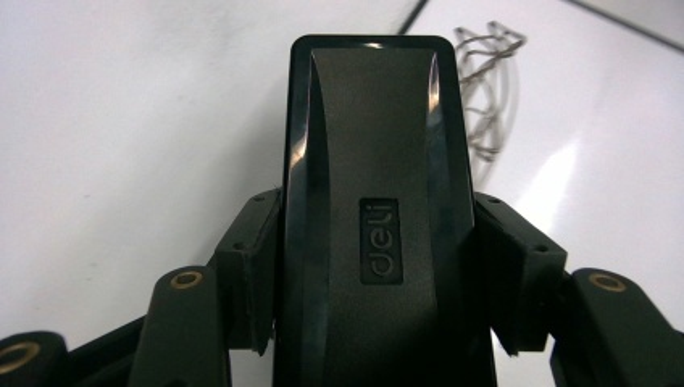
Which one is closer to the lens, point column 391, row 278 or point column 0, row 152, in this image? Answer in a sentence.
Point column 391, row 278 is in front.
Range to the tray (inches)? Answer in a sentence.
No tray in view, so I can't say.
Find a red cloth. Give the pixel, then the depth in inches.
This photo doesn't show any red cloth.
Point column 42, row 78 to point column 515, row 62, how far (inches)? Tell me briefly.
roughly 8.4 inches
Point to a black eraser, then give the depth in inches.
column 375, row 212, 3.0 inches
